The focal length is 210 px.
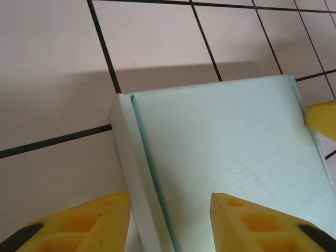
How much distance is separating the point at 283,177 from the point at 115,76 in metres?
0.14

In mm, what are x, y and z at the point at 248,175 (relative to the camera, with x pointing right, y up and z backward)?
(50, -30, -127)

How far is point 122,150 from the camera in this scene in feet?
0.41

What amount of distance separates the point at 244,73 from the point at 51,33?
176mm

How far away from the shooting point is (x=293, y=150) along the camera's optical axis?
5.98 inches

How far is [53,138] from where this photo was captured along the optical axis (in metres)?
0.12

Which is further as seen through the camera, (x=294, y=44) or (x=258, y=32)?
(x=294, y=44)

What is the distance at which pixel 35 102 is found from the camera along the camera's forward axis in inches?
4.87

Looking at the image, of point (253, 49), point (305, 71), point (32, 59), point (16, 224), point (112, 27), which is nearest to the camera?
point (16, 224)

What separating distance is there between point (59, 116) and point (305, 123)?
0.603 feet

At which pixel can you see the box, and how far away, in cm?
(226,152), 12.4 cm

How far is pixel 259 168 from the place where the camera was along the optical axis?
0.13 m

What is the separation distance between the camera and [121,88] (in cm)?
15.0

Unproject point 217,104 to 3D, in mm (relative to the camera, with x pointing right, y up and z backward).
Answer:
(31, 14, -130)

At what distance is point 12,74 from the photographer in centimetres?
12.2

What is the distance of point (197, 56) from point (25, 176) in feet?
0.53

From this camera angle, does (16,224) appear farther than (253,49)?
No

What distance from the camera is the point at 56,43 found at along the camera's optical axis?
137 mm
